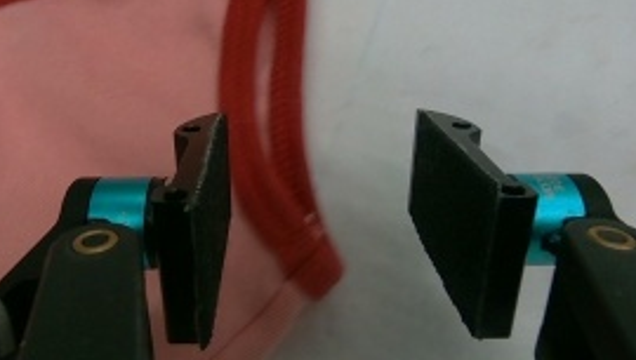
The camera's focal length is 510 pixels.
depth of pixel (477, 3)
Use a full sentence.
The z-distance from the camera to pixel (477, 3) is 0.138m.

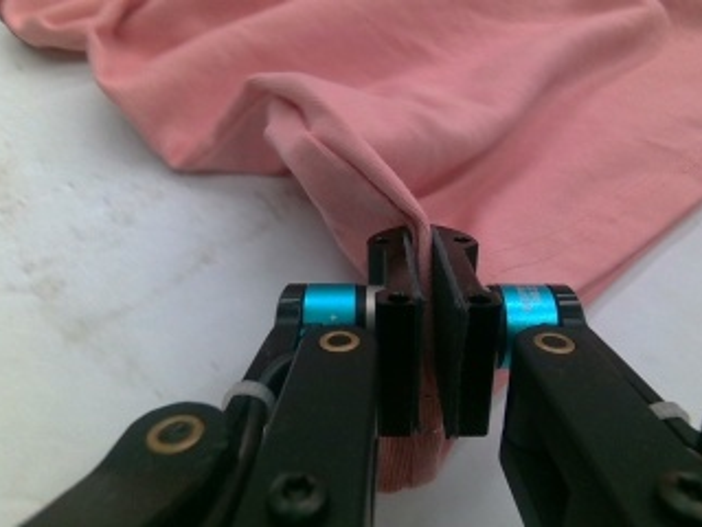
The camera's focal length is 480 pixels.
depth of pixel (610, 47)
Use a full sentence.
The z-distance from the camera to pixel (610, 47) is 0.195m.

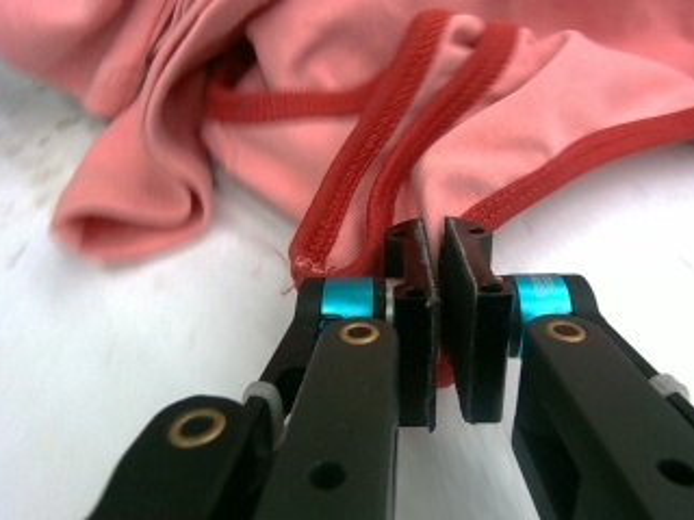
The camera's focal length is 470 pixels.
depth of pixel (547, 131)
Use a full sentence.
The z-distance from the camera to pixel (547, 131) is 0.119m.

